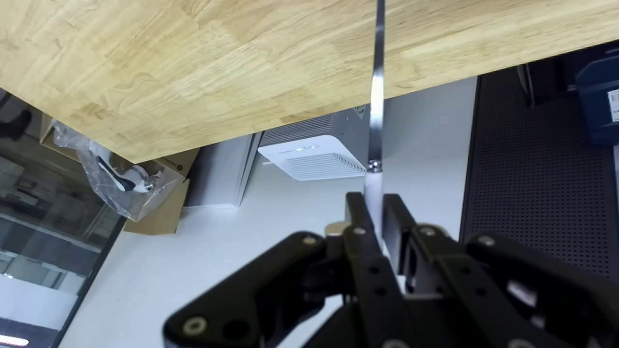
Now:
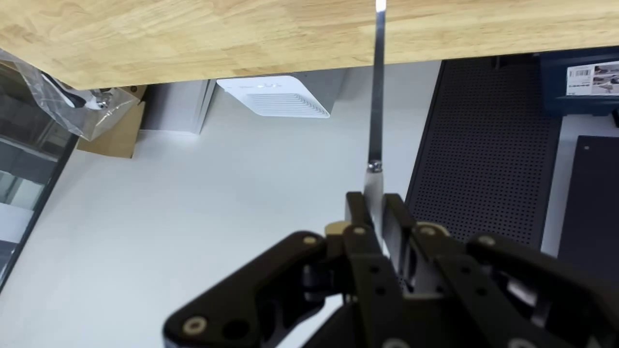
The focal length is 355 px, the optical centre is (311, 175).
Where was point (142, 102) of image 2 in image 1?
[187, 180]
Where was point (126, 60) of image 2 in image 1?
[183, 124]
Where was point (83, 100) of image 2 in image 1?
[133, 184]
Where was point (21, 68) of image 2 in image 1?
[81, 159]
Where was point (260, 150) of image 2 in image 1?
[300, 214]
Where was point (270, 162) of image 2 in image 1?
[311, 224]
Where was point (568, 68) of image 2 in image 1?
[609, 93]
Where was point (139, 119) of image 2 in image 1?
[183, 197]
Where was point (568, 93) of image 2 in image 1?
[614, 119]
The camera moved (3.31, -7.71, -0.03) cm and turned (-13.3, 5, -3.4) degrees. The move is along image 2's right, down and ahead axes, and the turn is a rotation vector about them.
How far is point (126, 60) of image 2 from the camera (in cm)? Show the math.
In image 1: (183, 124)
Lens distortion: small
Corrected for the turn = (183, 124) rotated by (13.3, -5, 3.4) degrees = (143, 22)
Parallax in y = 22 - 60 = -38 px
Pixels from centre = 22 - 175 = -153 px
Depth = (focal length * move down - pixels from centre * move ahead) / parallax = (355 * (-7.71) - (-153) * (-0.03)) / (-38) = (-2737.05 - 4.59) / (-38) = -2741.64 / (-38) = 72.1 cm
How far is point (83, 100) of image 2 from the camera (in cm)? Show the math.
In image 1: (133, 184)
Lens distortion: small
Corrected for the turn = (133, 184) rotated by (13.3, -5, 3.4) degrees = (89, 86)
Parallax in y = 86 - 100 = -14 px
Pixels from centre = 86 - 175 = -89 px
Depth = (focal length * move down - pixels from centre * move ahead) / parallax = (355 * (-7.71) - (-89) * (-0.03)) / (-14) = (-2737.05 - 2.67) / (-14) = -2739.72 / (-14) = 195.7 cm
